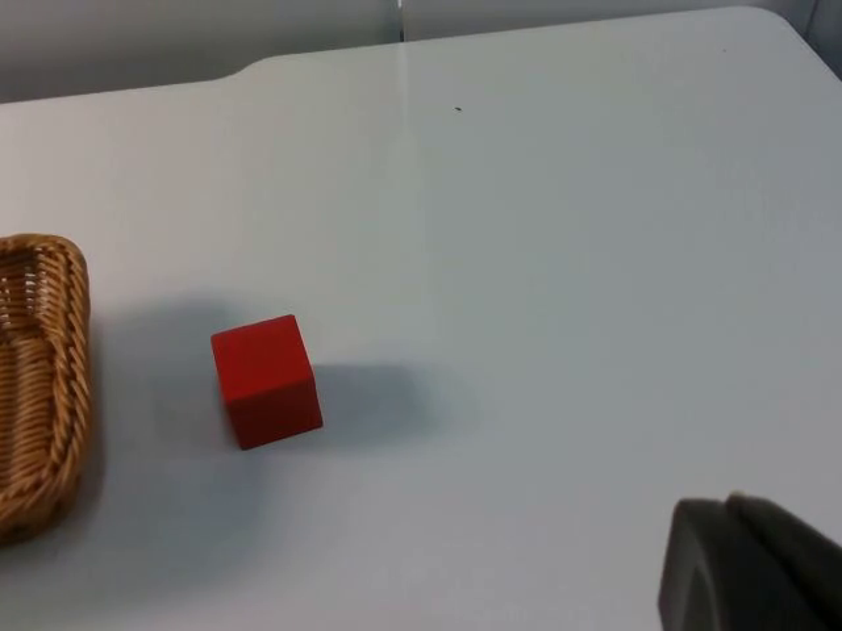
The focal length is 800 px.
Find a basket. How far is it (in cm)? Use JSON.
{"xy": [45, 305], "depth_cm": 48.3}
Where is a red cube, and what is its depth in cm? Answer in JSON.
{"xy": [267, 384], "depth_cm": 43.1}
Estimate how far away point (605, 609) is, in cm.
39.4
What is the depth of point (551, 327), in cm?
51.7
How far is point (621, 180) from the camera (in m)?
0.611
